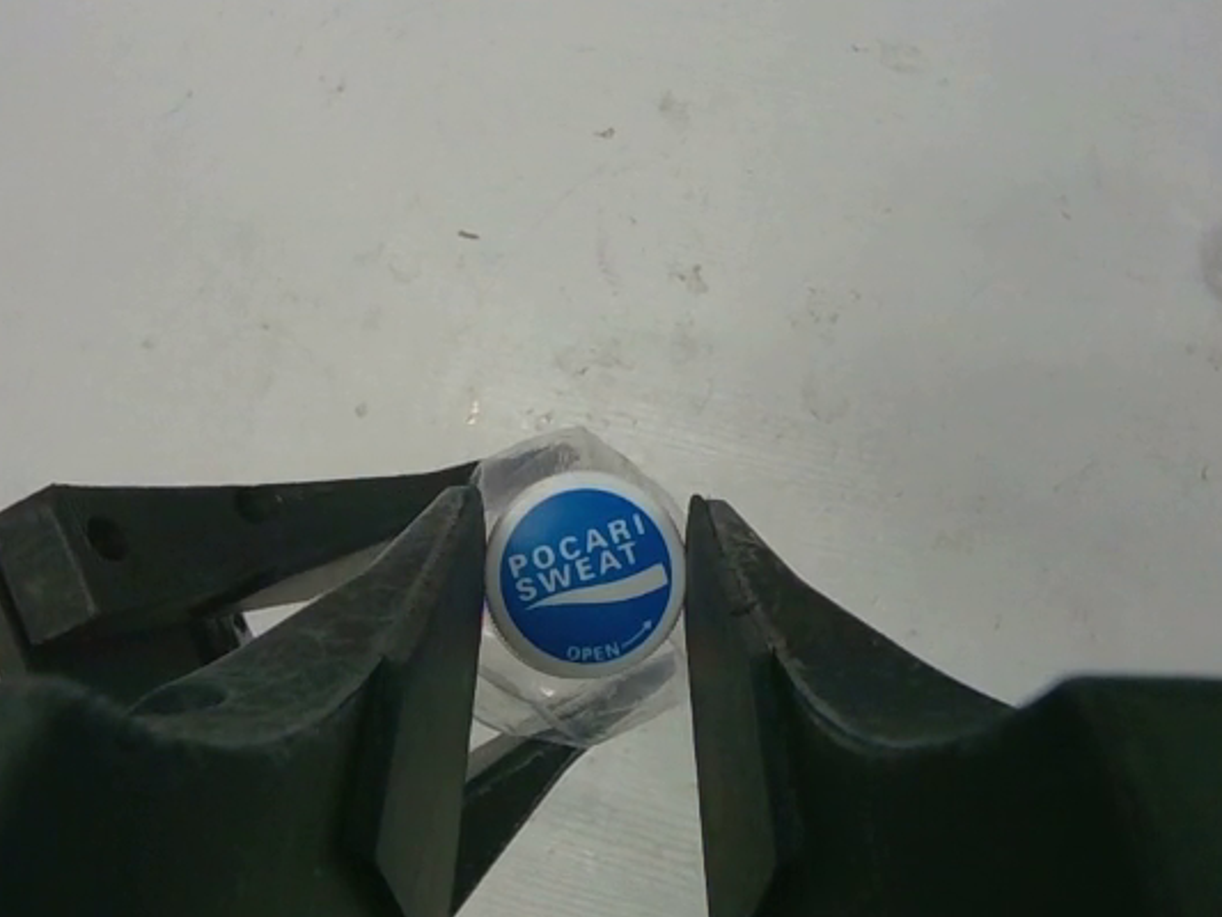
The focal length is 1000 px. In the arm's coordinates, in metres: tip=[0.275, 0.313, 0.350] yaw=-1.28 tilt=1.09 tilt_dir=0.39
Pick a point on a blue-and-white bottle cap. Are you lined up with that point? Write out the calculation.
Blue-and-white bottle cap: at (583, 546)
Spot straight below the gripper: (580, 507)
Error right in the picture ~ 0.002 m
Error up in the picture ~ -0.007 m
Picture right, in the arm's axes = (cos(yaw), sin(yaw)) = (cos(-1.28), sin(-1.28)) = (0.287, -0.958)
Picture up, in the arm's axes = (-sin(yaw), cos(yaw)) = (0.958, 0.287)
Move = error right * picture right + error up * picture up = 0.002 * (0.287, -0.958) + (-0.007) * (0.958, 0.287) = (-0.006, -0.004) m
Target = tip + move = (0.275, 0.313) + (-0.006, -0.004) = (0.269, 0.309) m
Length of the move = sqrt((-0.006)**2 + (-0.004)**2) = 0.007 m
Lined up (within 0.02 m)? 0.007 < 0.02, so yes
